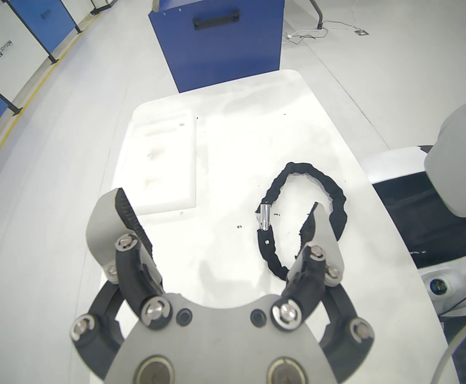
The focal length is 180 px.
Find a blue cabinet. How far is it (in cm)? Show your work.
Position in the image: (226, 47)
Opposite edges: (160, 46), (280, 46)
Apparent size = 280 - 160 = 120 px
True size ≈ 40.7 cm
Depth = focal length * true size / apparent size = 180 * 40.7 / 120 = 61.1 cm
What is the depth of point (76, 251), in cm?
110.4
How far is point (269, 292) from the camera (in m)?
0.30
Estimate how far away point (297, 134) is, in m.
0.45
